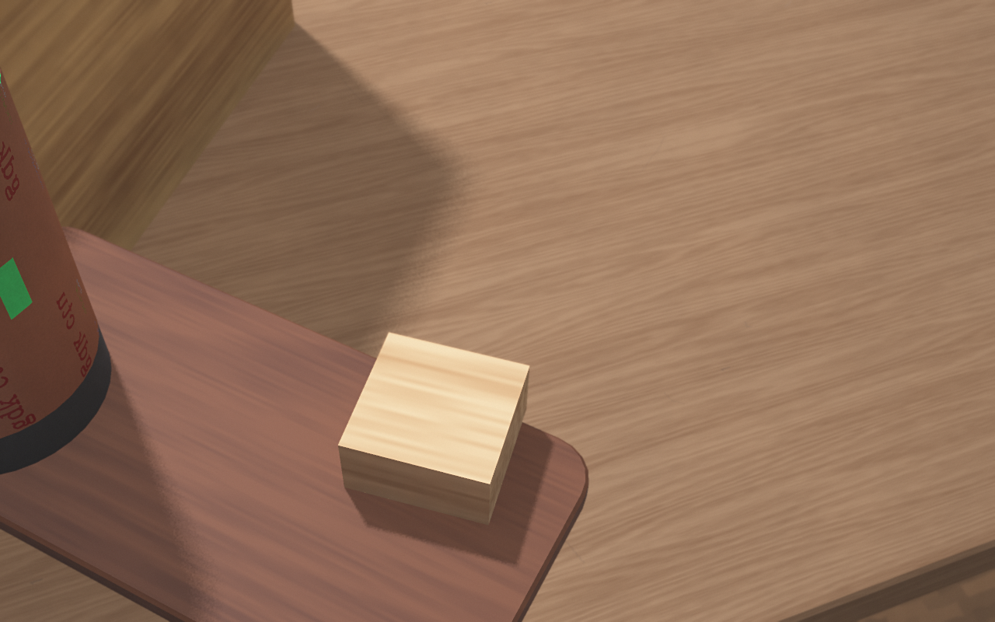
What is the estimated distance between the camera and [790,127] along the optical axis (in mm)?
618

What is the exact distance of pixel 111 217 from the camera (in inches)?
20.52

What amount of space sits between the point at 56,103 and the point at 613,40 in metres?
0.333

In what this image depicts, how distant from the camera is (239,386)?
318 millimetres

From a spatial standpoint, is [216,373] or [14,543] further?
[14,543]

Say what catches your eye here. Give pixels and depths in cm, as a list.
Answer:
- block (435,428): 28.6 cm

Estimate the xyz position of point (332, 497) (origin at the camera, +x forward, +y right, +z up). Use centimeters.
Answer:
(29.6, -4.3, -4.9)

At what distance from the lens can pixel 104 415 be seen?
1.019 feet

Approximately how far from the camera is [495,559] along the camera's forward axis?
0.285 meters

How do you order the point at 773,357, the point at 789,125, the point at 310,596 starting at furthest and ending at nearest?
the point at 789,125 → the point at 773,357 → the point at 310,596

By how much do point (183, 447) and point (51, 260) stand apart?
0.207ft

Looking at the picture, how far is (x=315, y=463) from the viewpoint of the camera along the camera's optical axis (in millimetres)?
302

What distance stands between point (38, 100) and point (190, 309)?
0.165 meters

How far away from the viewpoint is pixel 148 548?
28.5 centimetres

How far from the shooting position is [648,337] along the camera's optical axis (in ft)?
1.699

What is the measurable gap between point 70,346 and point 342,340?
22.7 cm

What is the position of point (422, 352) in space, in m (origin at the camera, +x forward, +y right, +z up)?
(0.302, -0.020, -0.011)
